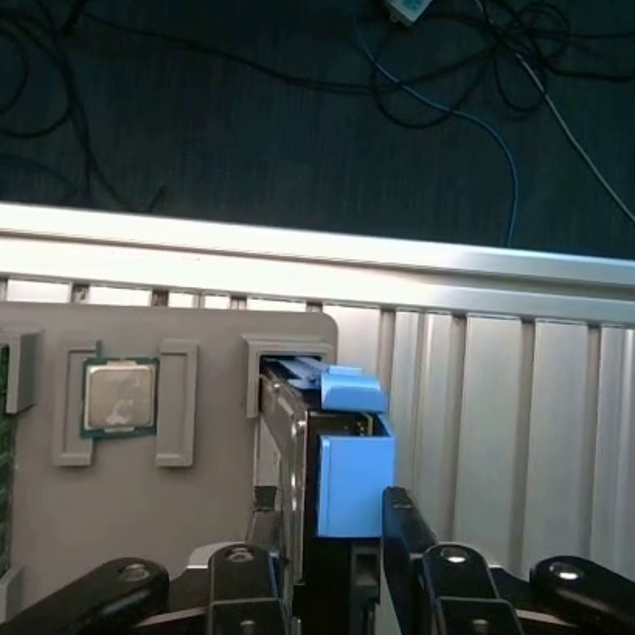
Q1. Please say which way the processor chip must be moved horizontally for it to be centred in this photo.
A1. right

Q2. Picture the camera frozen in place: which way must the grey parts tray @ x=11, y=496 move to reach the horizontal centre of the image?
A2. right

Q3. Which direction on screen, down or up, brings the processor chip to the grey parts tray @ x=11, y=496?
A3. down

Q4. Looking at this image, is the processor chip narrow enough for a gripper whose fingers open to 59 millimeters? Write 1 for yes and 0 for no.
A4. 1

